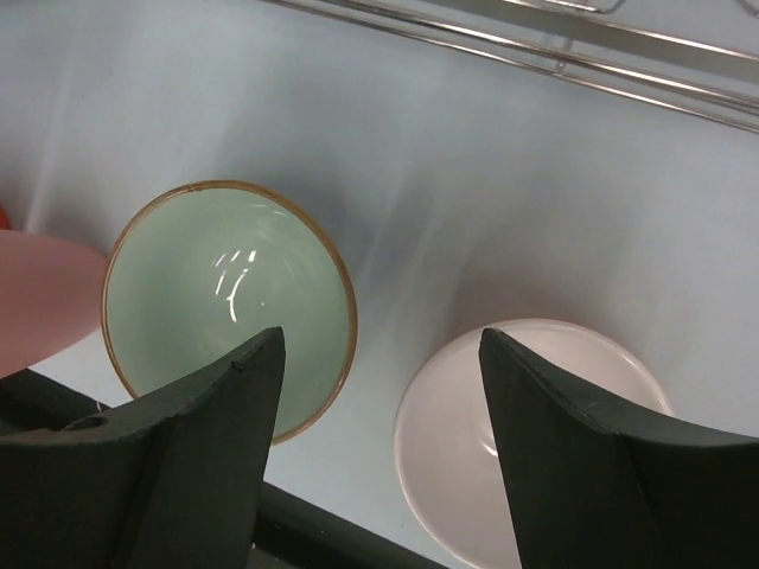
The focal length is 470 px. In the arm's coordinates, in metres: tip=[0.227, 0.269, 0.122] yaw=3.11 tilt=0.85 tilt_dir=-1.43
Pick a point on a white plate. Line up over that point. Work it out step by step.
White plate: pixel (446, 459)
Going straight down, the gripper lands at: (420, 308)
Error right in the picture ≈ 0.014 m
Error up in the picture ≈ -0.078 m
Picture right, in the arm's axes = (cos(yaw), sin(yaw)) = (cos(3.11), sin(3.11)) = (-1.000, 0.032)
Picture up, in the arm's axes = (-sin(yaw), cos(yaw)) = (-0.032, -1.000)
Move = error right · picture right + error up · picture up = 0.014 · (-1.000, 0.032) + (-0.078) · (-0.032, -1.000) = (-0.012, 0.078) m
Target = tip + move = (0.227, 0.269) + (-0.012, 0.078) = (0.215, 0.347) m
Distance to move = √((-0.012)² + 0.078²) = 0.079 m
Lined up before the move (within 0.02 m)? 0.079 ≥ 0.02, so no
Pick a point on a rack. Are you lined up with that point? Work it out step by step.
Rack: pixel (573, 20)
Going straight down, the gripper lands at: (420, 308)
Error right in the picture ≈ 0.075 m
Error up in the picture ≈ 0.141 m
Picture right, in the arm's axes = (cos(yaw), sin(yaw)) = (cos(3.11), sin(3.11)) = (-1.000, 0.032)
Picture up, in the arm's axes = (-sin(yaw), cos(yaw)) = (-0.032, -1.000)
Move = error right · picture right + error up · picture up = 0.075 · (-1.000, 0.032) + 0.141 · (-0.032, -1.000) = (-0.080, -0.139) m
Target = tip + move = (0.227, 0.269) + (-0.080, -0.139) = (0.147, 0.130) m
Distance to move = √((-0.080)² + (-0.139)²) = 0.160 m
Lined up (within 0.02 m)? 0.160 ≥ 0.02, so no
